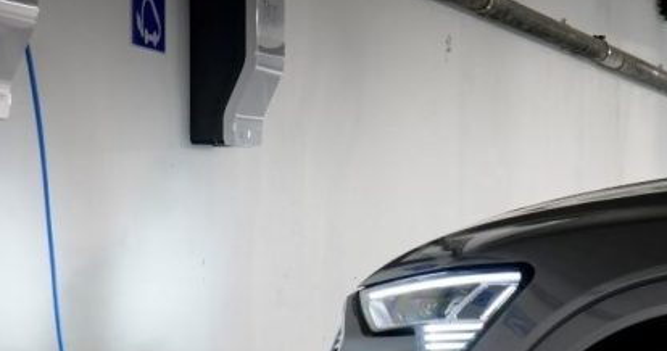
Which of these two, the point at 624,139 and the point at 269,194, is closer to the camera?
the point at 269,194

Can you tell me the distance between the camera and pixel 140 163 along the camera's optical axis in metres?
5.87

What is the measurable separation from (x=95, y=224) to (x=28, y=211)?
42cm

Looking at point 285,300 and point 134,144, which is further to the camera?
point 285,300

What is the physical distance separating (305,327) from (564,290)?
3.88 meters

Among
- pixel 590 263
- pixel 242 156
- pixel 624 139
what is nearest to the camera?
pixel 590 263

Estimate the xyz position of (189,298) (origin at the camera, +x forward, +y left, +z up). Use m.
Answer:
(6.21, 0.51, -0.43)

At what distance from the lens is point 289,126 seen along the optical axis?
6979 mm

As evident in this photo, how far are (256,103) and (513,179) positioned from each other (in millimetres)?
4050

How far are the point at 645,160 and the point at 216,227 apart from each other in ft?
25.7

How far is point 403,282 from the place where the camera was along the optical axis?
3.65 meters

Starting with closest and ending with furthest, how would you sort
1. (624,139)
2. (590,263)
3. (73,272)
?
(590,263)
(73,272)
(624,139)

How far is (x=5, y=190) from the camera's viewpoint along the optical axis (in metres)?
5.09

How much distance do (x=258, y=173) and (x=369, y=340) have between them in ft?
10.2

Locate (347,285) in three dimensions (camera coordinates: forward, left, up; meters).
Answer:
(7.61, -0.06, -0.48)

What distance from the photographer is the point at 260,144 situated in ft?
21.3

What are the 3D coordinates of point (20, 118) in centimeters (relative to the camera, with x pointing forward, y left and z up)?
(515, 90, 16)

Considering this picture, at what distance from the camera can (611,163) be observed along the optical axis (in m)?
12.6

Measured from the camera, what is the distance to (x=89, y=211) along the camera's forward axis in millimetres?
5563

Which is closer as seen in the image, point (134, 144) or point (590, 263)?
point (590, 263)

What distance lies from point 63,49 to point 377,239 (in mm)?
2866

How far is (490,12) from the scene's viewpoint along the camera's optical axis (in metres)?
9.14

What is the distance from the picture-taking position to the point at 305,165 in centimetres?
716
